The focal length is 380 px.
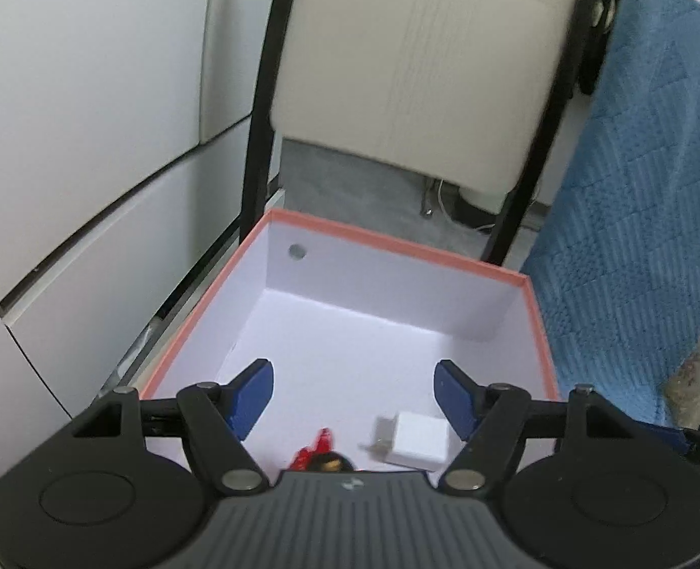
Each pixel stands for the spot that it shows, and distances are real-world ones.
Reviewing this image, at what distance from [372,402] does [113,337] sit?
324 millimetres

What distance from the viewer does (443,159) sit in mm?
403

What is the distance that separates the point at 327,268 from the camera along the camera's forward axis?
441 millimetres

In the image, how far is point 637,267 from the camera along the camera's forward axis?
1.194 ft

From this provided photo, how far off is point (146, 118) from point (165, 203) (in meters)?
0.13

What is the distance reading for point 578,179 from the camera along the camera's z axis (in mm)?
332

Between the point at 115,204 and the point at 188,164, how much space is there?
5.50 inches

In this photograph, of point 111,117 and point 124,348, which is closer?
point 111,117

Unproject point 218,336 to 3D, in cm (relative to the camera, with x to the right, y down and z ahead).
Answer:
(-12.6, 5.0, 34.6)

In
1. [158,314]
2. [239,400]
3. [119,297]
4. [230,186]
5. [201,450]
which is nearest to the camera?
[201,450]

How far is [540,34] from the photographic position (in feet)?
0.96

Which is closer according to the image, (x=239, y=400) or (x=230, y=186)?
(x=239, y=400)

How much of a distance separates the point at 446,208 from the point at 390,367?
1424 mm

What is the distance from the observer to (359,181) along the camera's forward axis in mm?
1749

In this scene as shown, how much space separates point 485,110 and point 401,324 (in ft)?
0.90

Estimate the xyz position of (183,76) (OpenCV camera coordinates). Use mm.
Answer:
(-201, -249, 373)

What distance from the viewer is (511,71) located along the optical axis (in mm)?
327

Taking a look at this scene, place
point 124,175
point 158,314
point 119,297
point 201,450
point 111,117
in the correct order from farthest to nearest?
point 158,314
point 119,297
point 124,175
point 111,117
point 201,450

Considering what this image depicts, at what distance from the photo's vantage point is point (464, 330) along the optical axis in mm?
458

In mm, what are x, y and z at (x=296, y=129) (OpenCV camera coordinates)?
(-63, -183, 418)

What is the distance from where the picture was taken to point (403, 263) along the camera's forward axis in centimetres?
41.7

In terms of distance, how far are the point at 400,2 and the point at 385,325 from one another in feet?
1.24

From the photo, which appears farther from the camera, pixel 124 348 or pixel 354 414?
pixel 124 348
